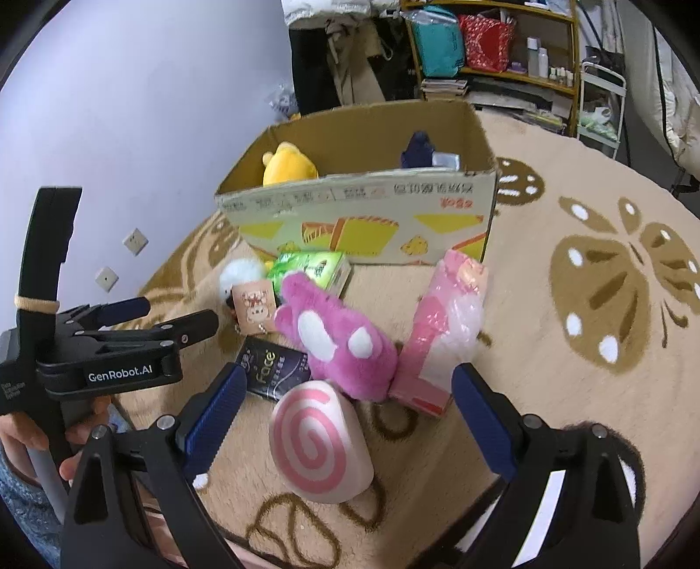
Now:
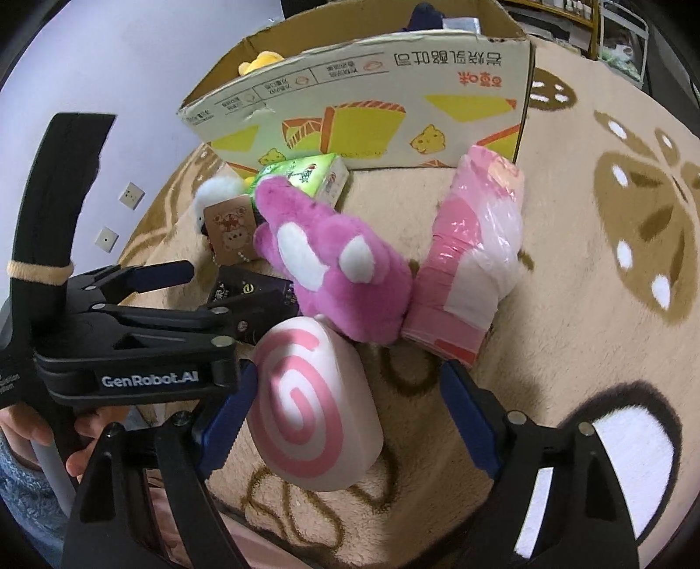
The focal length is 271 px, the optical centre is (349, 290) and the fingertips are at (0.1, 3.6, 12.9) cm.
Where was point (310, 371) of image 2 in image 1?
[323, 418]
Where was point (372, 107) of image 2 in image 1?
[374, 221]
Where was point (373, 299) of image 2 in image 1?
[369, 370]
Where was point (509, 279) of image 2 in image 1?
[469, 355]
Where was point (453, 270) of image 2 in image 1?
[426, 349]
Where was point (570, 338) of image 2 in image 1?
[518, 396]
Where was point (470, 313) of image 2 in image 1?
[438, 379]
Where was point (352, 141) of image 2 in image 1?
[356, 244]
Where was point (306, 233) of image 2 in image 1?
[322, 320]
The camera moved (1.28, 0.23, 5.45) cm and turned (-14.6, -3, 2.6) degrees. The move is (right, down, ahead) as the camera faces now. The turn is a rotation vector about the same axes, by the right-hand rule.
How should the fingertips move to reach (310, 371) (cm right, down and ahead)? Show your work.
Same point in image 1: (323, 418)
Lens distortion: small
Corrected for the turn = (323, 418) rotated by (14.6, 3, -2.6) degrees = (343, 342)
Disparity in x = 343 - 310 = 33 px
Pixels from centre = 343 - 349 = -6 px
Depth = (focal length * move right - pixels from centre * move ahead) / disparity = (271 * 1.28 - (-6) * 5.45) / 33 = (346.88 - (-32.7)) / 33 = 379.58 / 33 = 11.5 cm
Right of the camera: about -1.7 cm
Down from the camera: about 3.6 cm
Offset = (right, down, depth) - fingertips = (-1.7, 3.6, 11.5) - (0.1, 3.6, 12.9) = (-1.8, 0.0, -1.4) cm
Between the fingers? yes
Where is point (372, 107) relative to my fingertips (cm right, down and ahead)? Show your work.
Same point in image 1: (374, 221)
Lens distortion: too large to triangulate
Depth by eye: about 13.7 cm
Right of the camera: about 1.4 cm
Down from the camera: about -11.2 cm
Offset = (right, down, depth) - fingertips = (1.4, -11.2, 13.7) - (0.1, 3.6, 12.9) = (1.3, -14.8, 0.8) cm
Between the fingers? no
